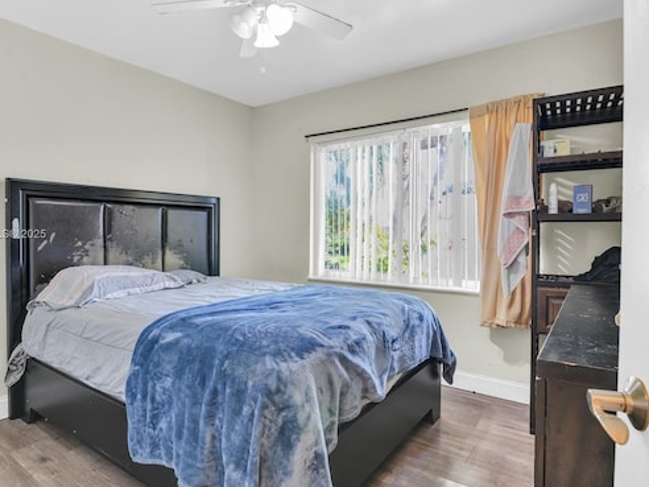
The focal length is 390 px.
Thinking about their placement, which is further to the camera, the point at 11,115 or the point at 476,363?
the point at 476,363

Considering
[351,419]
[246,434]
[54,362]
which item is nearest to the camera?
[246,434]

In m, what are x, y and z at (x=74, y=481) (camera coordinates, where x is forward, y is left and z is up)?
(1.90, 1.24, -1.17)

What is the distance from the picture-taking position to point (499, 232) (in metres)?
2.82

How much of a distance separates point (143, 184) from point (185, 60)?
112 centimetres

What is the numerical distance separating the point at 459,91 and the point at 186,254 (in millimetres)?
2783

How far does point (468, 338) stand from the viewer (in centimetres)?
327

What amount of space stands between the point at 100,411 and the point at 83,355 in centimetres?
30

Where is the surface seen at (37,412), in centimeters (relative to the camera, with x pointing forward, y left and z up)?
(244, 184, -108)

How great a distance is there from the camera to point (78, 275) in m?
2.48

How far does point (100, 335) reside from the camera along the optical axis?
195 centimetres

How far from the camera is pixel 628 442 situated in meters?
0.62

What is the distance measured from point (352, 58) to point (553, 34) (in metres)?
1.44

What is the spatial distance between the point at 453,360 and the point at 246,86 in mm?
3067

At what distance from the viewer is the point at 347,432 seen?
170cm

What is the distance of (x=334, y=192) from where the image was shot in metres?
3.98

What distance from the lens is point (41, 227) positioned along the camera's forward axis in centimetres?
262

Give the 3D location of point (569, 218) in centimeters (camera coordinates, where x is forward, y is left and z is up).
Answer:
(251, -149, 16)

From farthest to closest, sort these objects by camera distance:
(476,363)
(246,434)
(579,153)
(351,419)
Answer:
1. (476,363)
2. (579,153)
3. (351,419)
4. (246,434)

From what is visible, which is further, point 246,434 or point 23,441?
point 23,441

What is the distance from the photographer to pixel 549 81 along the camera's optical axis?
2929 mm

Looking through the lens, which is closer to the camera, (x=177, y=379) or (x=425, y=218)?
(x=177, y=379)

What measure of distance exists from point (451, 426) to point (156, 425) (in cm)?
187
